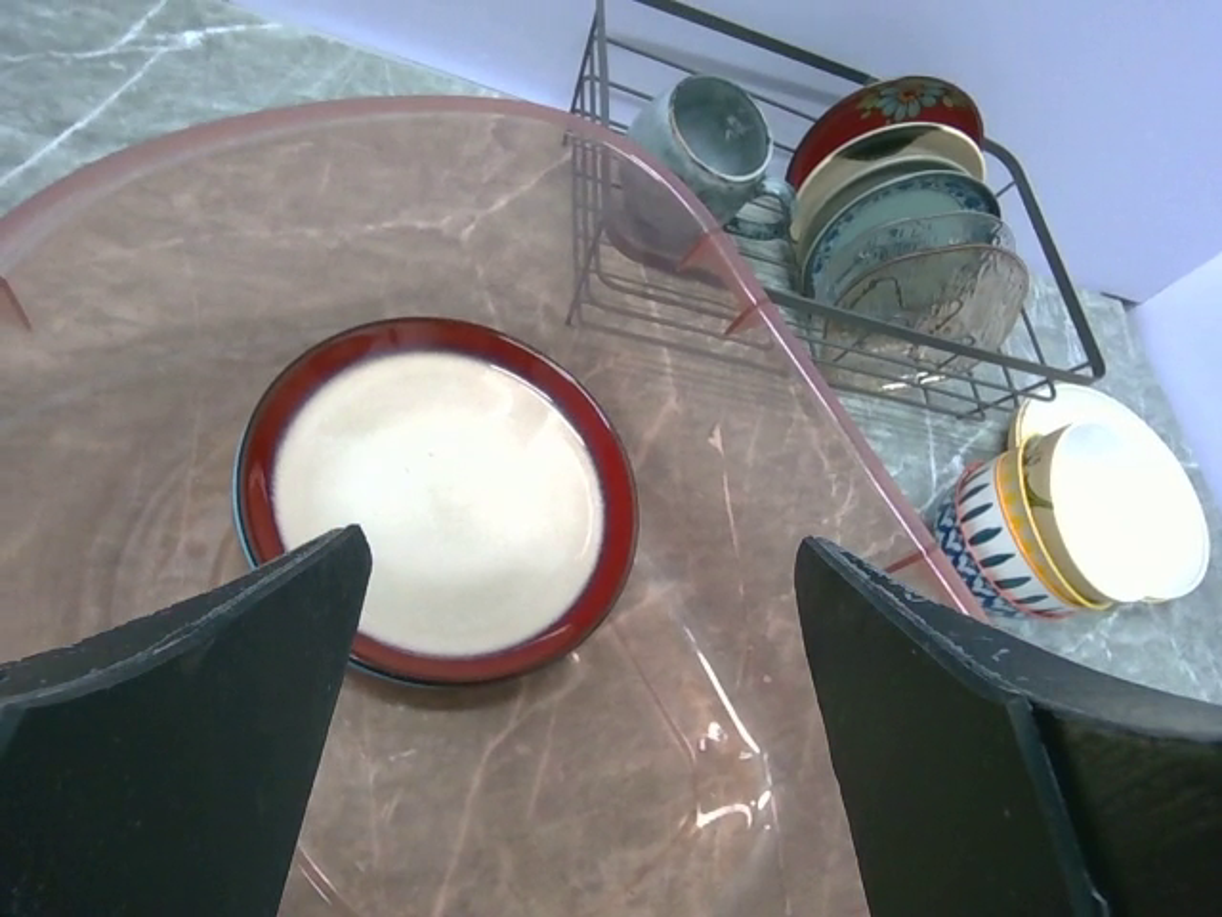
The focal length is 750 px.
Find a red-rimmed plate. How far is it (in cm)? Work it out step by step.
Position in the image: (426, 430)
Edges: (297, 359), (585, 636)
Size in pixels = sqrt((585 - 297)^2 + (636 - 359)^2) = 400 px
Physical size ≈ 20.1 cm
Depth = focal length * physical size / size in pixels = 750 * 20.1 / 400 = 37.7 cm
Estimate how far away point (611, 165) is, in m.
0.367
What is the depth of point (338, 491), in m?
0.378
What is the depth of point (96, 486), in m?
0.345
